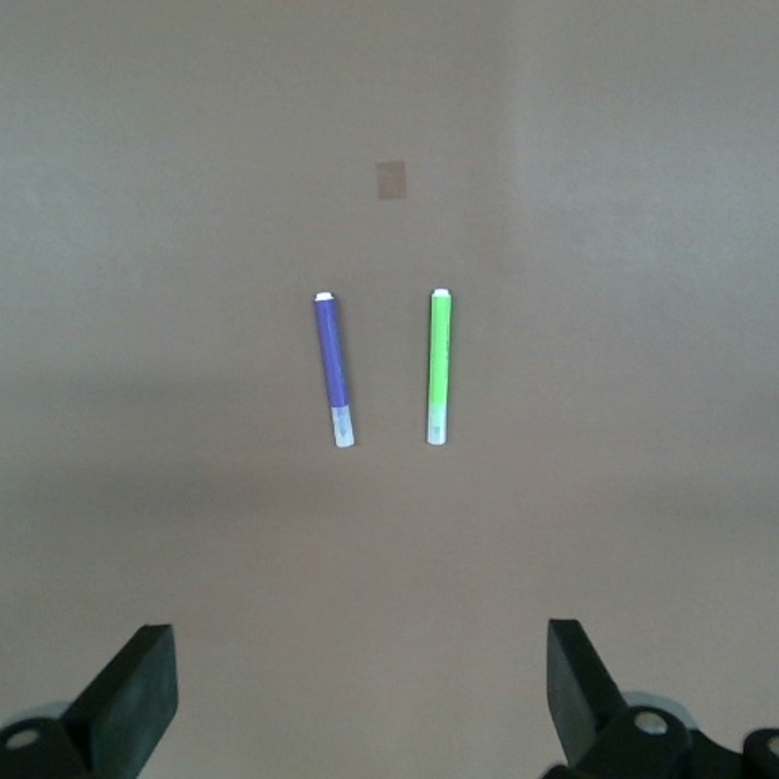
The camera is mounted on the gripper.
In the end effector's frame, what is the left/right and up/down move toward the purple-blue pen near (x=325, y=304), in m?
left by 0.056 m, up by 0.107 m

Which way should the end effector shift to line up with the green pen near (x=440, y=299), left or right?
right

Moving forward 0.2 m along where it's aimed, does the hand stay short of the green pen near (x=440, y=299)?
yep

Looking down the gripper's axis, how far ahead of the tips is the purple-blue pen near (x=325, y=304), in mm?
373 mm

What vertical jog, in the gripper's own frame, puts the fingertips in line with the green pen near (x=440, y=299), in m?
up by 0.111 m

